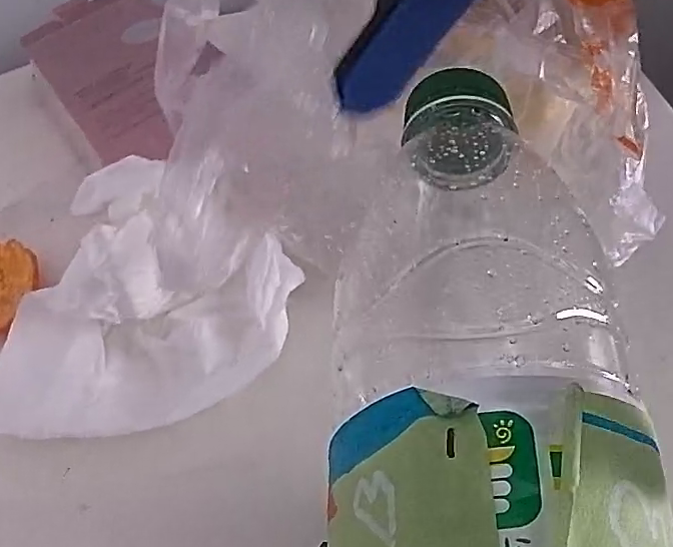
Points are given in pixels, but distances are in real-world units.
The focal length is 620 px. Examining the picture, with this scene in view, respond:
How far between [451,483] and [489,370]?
0.020 metres

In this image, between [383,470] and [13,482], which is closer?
[383,470]

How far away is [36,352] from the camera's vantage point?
15.7 centimetres

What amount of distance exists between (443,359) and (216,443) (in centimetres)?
7.0

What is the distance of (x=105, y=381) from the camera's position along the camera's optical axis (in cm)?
15.0

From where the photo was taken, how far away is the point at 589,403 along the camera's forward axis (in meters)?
0.085

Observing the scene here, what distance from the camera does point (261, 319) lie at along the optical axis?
15.8cm

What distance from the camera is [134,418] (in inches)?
5.73

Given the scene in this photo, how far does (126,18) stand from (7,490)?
192 millimetres

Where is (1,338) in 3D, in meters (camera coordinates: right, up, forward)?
(-0.104, -0.013, 0.169)

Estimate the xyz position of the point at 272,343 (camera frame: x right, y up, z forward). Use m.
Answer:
(-0.016, -0.017, 0.156)

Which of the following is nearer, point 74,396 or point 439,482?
point 439,482

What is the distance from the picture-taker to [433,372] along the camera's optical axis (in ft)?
0.311

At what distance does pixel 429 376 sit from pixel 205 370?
74 millimetres

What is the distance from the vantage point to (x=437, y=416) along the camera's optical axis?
87mm

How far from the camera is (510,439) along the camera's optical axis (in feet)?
0.265

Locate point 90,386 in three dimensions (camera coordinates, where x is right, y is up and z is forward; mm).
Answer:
(-65, -25, 150)

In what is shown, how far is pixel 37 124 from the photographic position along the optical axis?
0.235 metres

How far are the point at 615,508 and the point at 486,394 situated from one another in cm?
2.5

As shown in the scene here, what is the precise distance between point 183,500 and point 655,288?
146 millimetres

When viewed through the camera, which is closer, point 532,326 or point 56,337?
point 532,326
